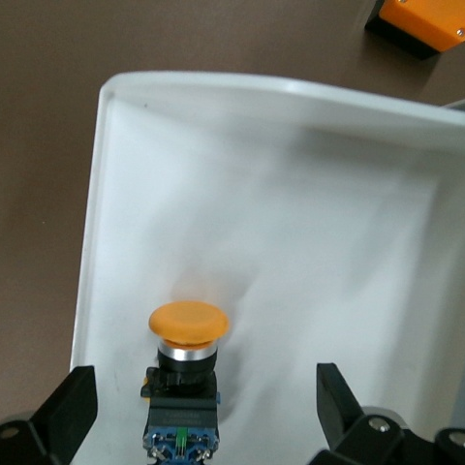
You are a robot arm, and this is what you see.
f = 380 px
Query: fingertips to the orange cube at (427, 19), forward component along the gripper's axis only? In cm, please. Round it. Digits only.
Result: 19
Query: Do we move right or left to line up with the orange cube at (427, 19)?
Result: right
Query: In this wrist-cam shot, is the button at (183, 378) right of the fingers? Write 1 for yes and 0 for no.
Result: 0
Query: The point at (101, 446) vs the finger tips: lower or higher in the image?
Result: lower
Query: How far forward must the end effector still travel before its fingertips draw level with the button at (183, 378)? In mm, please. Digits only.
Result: 9
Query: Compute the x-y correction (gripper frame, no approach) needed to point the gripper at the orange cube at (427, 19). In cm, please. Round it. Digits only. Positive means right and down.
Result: (19, -23)
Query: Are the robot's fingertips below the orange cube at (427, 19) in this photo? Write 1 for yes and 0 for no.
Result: 1
